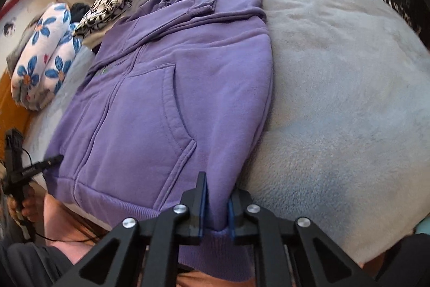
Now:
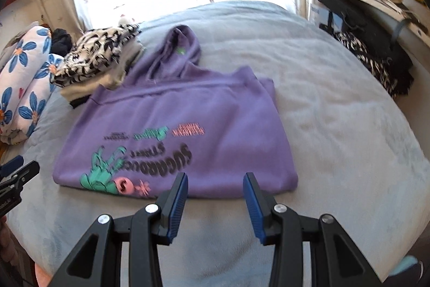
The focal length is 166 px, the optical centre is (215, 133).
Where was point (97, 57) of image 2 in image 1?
[111, 4]
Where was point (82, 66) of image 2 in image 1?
[99, 15]
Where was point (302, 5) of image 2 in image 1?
out of view
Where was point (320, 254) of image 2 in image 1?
on the gripper
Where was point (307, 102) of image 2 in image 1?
[301, 3]
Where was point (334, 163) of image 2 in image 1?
[329, 42]
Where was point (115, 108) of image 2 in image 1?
[127, 35]
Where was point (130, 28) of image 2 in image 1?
out of view
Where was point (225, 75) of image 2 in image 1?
out of view
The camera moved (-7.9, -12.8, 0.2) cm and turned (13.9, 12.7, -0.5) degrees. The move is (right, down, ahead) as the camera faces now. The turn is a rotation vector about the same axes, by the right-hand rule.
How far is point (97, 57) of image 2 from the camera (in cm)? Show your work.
In image 1: (111, 4)
Lens distortion: too large to triangulate
Depth ≈ 34.4 cm
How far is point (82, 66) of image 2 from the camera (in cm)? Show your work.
In image 1: (99, 15)
Lens distortion: too large to triangulate
Depth ≈ 35.0 cm
